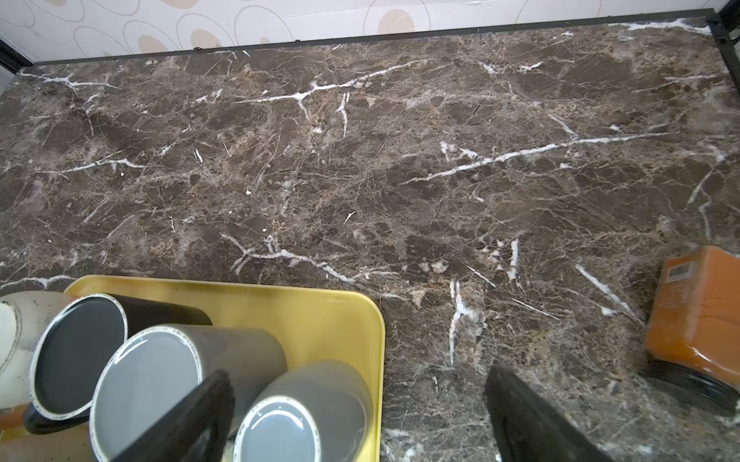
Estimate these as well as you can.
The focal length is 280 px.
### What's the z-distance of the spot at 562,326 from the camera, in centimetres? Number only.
25.1

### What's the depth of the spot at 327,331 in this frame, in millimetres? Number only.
269

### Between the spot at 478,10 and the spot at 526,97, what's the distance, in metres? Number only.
0.161

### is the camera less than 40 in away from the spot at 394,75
Yep

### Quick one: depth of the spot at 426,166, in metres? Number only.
0.322

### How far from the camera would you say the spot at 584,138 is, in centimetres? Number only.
30.8

